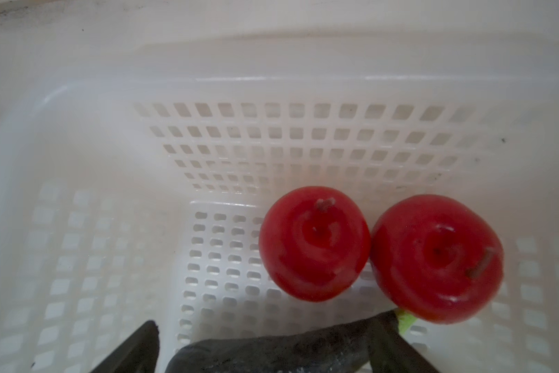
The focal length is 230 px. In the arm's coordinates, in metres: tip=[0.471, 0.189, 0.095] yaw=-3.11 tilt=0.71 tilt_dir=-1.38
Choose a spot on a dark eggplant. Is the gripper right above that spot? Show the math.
Dark eggplant: at (265, 366)
Where the gripper would land: (275, 302)
Offset right in the image ≈ -0.005 m
Offset up in the image ≈ -0.027 m
Image right, in the arm's axes = (cos(yaw), sin(yaw)) = (cos(-3.11), sin(-3.11)) = (-1.000, -0.032)
Image up, in the arm's axes = (-sin(yaw), cos(yaw)) = (0.032, -1.000)
Move = offset right * image right + offset up * image up = -0.005 * (-1.000, -0.032) + (-0.027) * (0.032, -1.000) = (0.004, 0.027) m
New position = tip + move = (0.471, 0.189) + (0.004, 0.027) = (0.475, 0.216) m
Distance to move = sqrt(0.004^2 + 0.027^2) = 0.027 m
Lined up (within 0.02 m)? 0.027 >= 0.02, so no
